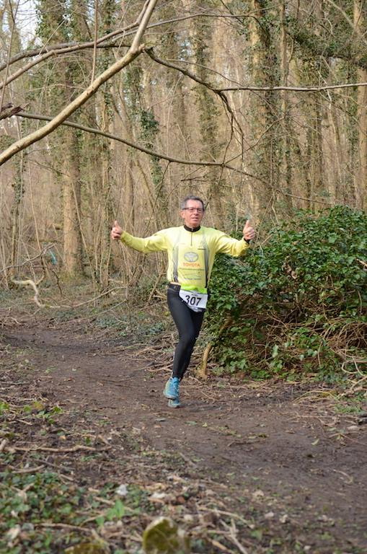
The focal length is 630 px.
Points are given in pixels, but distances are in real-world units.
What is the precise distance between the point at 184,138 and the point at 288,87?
157 inches

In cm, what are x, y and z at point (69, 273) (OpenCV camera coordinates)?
(-356, -10, 1966)

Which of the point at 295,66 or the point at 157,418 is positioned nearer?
the point at 157,418

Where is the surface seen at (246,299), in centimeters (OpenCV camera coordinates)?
(76, 27, 753)

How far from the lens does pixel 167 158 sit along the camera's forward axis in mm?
7801

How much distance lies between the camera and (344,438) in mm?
5109

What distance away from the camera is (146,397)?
6793 mm

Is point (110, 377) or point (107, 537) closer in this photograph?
point (107, 537)

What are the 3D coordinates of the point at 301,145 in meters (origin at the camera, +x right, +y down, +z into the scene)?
(3.20, -3.56, 17.05)

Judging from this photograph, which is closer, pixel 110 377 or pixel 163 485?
pixel 163 485

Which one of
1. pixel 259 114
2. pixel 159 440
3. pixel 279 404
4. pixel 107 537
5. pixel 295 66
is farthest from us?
pixel 295 66

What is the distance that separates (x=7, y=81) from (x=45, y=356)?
3.93m

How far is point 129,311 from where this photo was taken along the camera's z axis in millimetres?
12156

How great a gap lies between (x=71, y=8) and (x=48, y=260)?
26.8ft

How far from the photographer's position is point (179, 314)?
6.21 metres

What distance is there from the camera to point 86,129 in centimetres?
728

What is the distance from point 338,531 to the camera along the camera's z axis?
3.31 m

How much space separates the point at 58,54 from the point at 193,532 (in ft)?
27.4

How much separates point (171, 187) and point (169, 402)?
7.09 m

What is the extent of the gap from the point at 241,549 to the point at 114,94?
1274 cm

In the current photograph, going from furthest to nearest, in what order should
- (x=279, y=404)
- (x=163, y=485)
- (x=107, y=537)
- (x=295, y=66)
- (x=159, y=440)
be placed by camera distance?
1. (x=295, y=66)
2. (x=279, y=404)
3. (x=159, y=440)
4. (x=163, y=485)
5. (x=107, y=537)

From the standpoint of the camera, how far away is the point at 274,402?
6.42 meters

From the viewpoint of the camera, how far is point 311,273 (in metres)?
7.12
